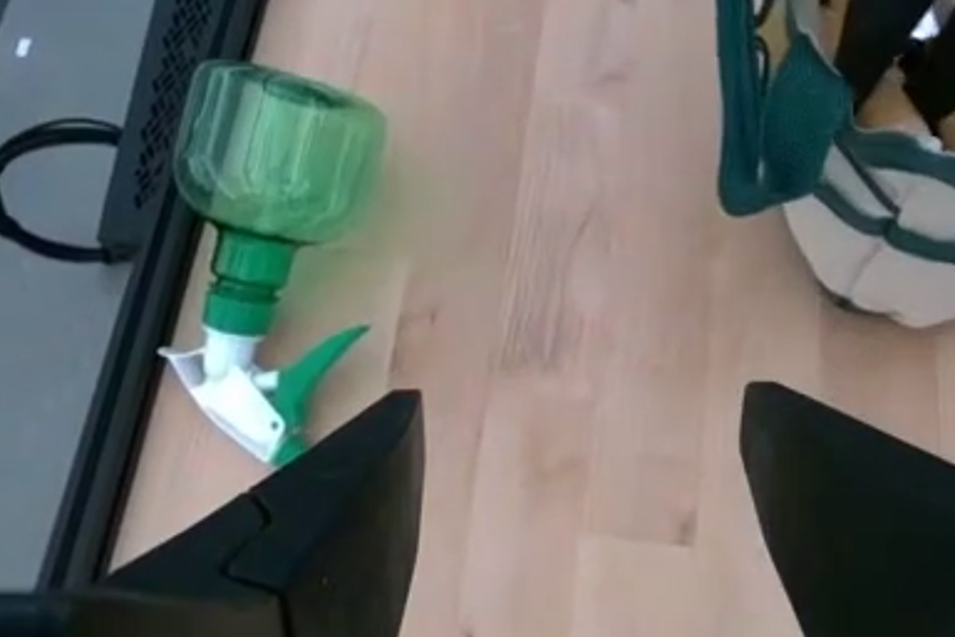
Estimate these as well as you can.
Prompt: In photo terms, if a rope tied to the bag at <951, 229> is pulled leftwards, does the bag at <951, 229> move toward the centre or away from the centre?
Response: toward the centre

Prompt: On a centred gripper, which side is a bumper pad against the bag at <951, 229> least needed, left or right?
Response: left

